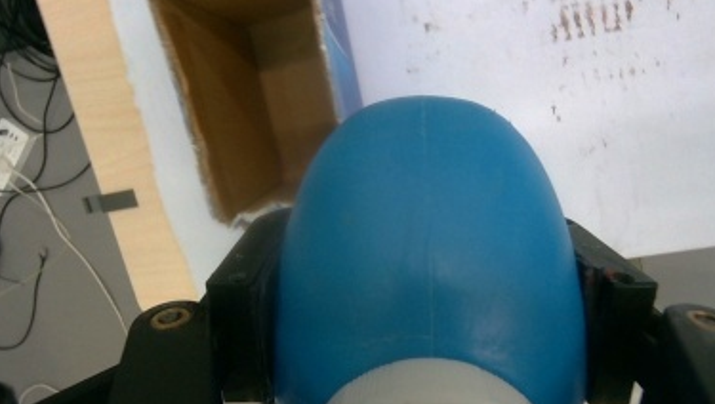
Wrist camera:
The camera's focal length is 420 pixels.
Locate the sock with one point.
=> No sock visible.
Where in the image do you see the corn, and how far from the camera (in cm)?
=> Not found.
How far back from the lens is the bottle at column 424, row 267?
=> Roughly 6.8 cm.
